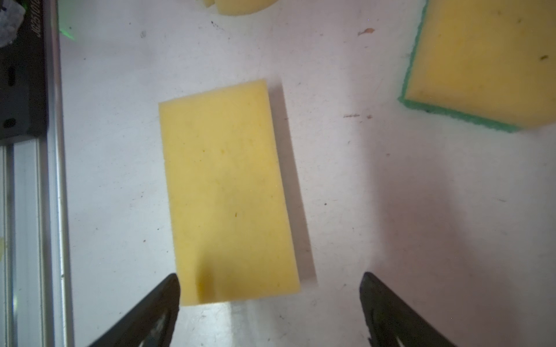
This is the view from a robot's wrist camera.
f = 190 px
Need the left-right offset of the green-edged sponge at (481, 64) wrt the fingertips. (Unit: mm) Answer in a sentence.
Seen from the wrist camera, the green-edged sponge at (481, 64) is offset from the fingertips by 115 mm to the right.

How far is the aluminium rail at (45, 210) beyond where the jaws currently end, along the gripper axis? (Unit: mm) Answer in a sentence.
The gripper's remaining advance to be level with the aluminium rail at (45, 210) is 56 mm.

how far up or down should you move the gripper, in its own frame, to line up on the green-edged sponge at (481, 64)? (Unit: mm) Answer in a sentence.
In gripper coordinates, the vertical correction needed to align with the green-edged sponge at (481, 64) is 90 mm up.

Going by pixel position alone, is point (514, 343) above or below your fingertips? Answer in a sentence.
In the photo, point (514, 343) is below the fingertips.

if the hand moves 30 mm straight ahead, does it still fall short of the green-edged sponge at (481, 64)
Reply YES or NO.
YES

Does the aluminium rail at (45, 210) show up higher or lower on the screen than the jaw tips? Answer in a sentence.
The aluminium rail at (45, 210) is higher in the 2D image.

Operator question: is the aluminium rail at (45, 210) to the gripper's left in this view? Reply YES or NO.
YES

